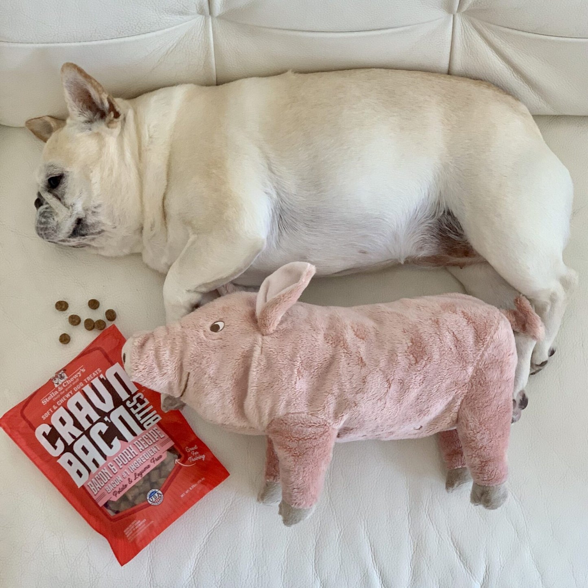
The distance between the lens and the plush pig toy at pixel <343, 380> is 652 mm.
The distance between the lens and the white french bulldog at pixel <314, 183> is 732 mm.
The distance between the lens and the spot at <503, 110> is 740 mm.
